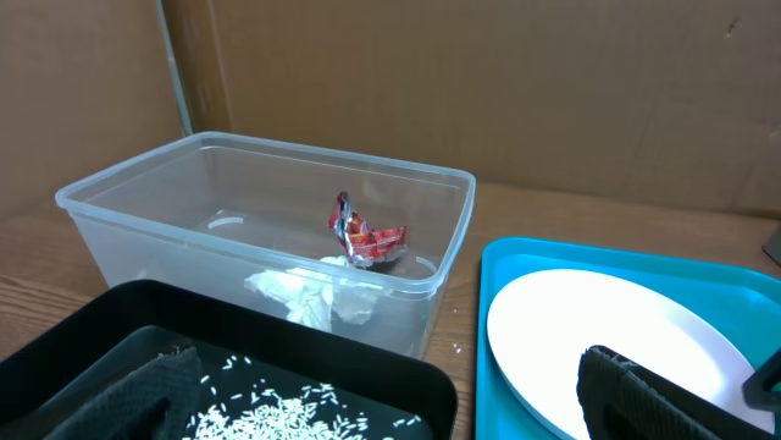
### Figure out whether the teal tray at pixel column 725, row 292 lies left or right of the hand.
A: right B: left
A

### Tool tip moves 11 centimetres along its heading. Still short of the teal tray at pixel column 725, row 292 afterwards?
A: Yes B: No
A

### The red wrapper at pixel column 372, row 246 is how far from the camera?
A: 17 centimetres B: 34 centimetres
B

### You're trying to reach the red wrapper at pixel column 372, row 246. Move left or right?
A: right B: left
B

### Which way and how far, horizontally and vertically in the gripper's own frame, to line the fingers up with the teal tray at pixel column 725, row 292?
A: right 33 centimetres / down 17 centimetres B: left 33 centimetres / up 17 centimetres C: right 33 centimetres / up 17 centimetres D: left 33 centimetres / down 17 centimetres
A

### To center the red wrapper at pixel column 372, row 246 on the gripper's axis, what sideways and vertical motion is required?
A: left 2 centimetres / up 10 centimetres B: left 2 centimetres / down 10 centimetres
B

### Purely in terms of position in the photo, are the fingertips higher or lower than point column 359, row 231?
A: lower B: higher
A

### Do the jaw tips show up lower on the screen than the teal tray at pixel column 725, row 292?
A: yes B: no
A

